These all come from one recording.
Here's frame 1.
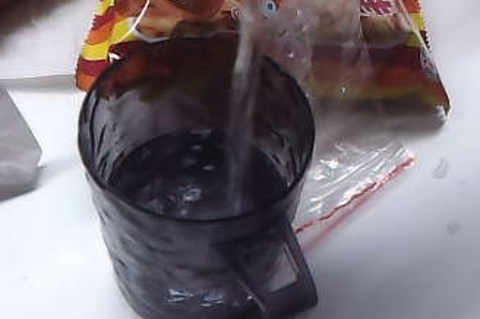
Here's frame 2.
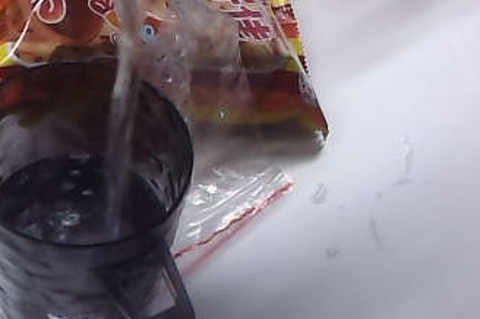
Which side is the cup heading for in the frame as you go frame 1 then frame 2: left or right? Left
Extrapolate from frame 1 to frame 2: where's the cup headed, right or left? Left
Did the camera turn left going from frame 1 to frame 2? No
